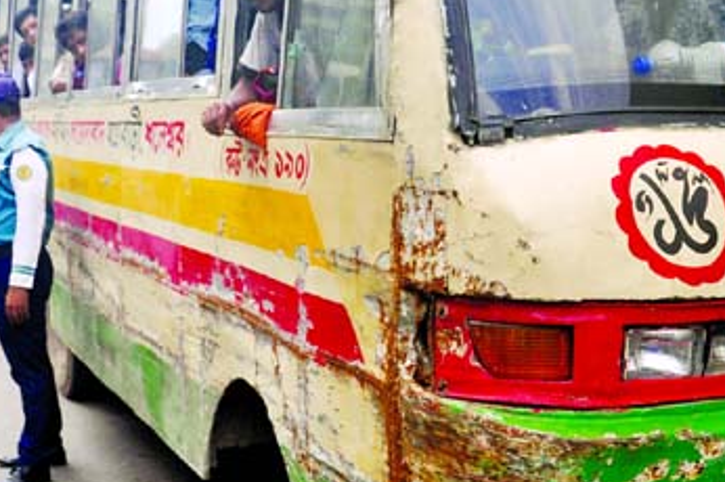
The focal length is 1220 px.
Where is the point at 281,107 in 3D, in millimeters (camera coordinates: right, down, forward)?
(-235, -388, 3538)

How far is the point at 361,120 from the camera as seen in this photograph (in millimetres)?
2910

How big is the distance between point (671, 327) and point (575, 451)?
0.33m

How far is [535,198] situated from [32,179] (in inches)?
135

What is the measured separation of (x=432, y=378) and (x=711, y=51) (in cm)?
101

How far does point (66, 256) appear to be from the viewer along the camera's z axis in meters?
6.96

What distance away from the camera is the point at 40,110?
319 inches

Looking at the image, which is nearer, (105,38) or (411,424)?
(411,424)

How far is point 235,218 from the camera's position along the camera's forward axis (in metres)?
3.85

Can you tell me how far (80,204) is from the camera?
6.61 m

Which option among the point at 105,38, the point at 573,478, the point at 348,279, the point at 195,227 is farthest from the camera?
the point at 105,38

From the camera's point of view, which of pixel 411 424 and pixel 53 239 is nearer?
pixel 411 424

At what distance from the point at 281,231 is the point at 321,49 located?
524 mm

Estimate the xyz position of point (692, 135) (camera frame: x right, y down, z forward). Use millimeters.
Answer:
(694, -222, 2560)

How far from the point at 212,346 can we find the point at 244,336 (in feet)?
1.21

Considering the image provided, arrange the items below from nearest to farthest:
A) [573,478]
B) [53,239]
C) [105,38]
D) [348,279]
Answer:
[573,478]
[348,279]
[105,38]
[53,239]

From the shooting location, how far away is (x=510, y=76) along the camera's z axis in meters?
2.63

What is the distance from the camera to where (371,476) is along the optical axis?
287 centimetres

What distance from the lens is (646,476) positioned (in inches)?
94.8

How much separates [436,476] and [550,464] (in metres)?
0.29

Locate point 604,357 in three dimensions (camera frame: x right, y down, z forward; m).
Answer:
(0.49, 0.23, 2.45)

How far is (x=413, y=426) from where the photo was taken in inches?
104

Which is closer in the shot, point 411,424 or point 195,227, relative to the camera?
point 411,424
